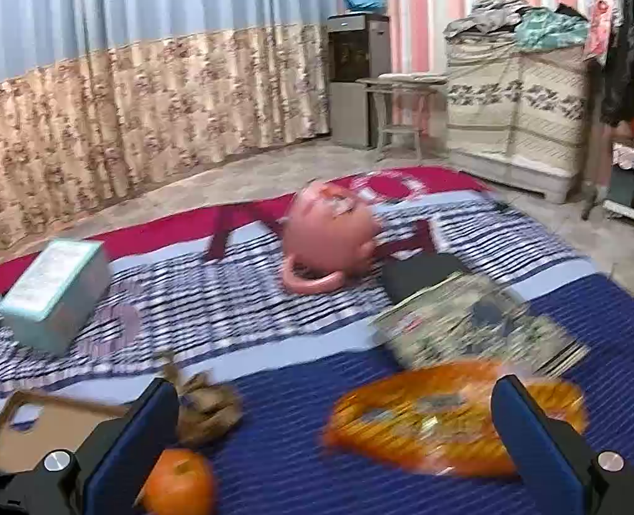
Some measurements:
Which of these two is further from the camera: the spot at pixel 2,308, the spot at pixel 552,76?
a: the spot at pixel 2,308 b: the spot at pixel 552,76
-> b: the spot at pixel 552,76
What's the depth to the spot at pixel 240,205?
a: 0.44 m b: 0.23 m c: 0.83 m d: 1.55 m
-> a: 0.44 m
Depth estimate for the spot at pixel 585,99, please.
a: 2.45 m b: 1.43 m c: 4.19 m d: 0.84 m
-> b: 1.43 m
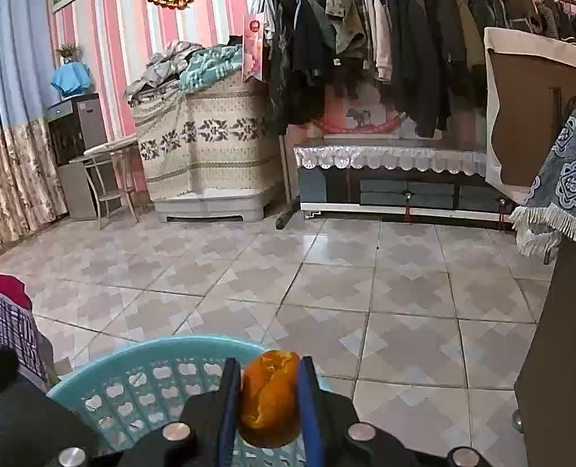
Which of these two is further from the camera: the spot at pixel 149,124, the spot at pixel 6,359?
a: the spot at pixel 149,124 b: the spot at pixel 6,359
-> a: the spot at pixel 149,124
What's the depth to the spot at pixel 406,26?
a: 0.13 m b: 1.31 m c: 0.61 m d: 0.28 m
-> b: 1.31 m
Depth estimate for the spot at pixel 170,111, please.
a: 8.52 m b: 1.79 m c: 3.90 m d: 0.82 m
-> b: 1.79 m
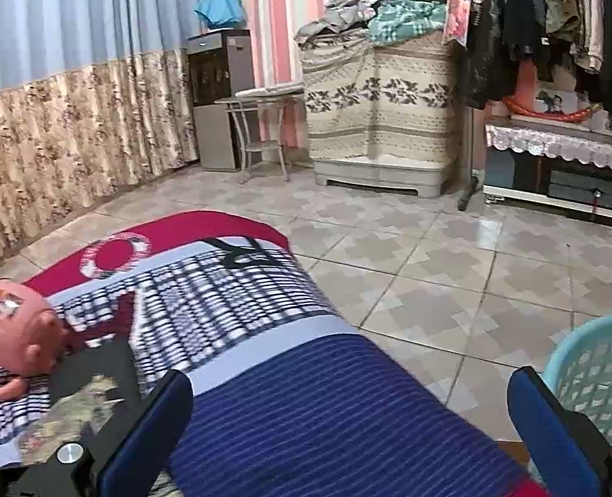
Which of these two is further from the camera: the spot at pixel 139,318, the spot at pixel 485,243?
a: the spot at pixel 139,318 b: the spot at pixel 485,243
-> b: the spot at pixel 485,243
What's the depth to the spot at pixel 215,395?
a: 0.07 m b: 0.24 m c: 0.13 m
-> b: 0.24 m
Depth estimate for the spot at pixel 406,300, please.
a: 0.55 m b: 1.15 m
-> b: 1.15 m
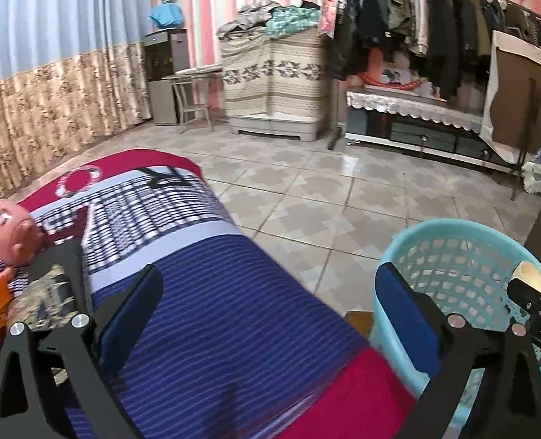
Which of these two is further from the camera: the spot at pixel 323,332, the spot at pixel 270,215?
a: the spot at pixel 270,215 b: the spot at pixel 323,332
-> a: the spot at pixel 270,215
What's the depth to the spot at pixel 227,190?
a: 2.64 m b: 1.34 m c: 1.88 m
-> b: 1.34 m
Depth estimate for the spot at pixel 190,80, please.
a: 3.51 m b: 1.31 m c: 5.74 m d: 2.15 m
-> d: 2.15 m
